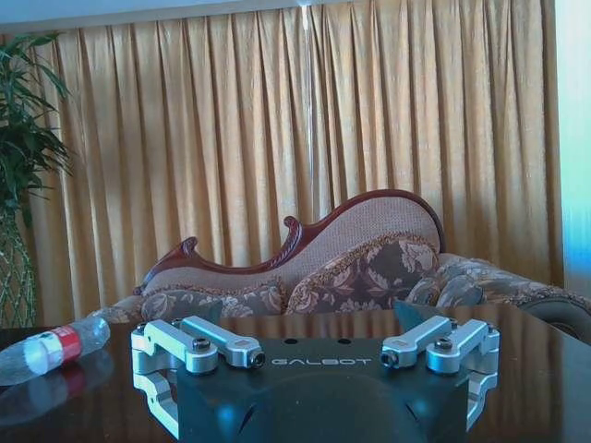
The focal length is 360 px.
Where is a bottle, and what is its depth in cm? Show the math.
Position in the image: (31, 357)
Endpoints: (45, 332), (58, 366)
Apparent span = sqrt((58 - 45)^2 + (366 - 332)^2) = 36 px
Actual span: about 5.9 cm
Distance from the camera = focal length * actual span / apparent span = 360 * 5.9 / 36 = 59.0 cm
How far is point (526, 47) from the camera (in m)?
2.43
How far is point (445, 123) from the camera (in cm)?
246.6
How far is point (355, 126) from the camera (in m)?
2.50
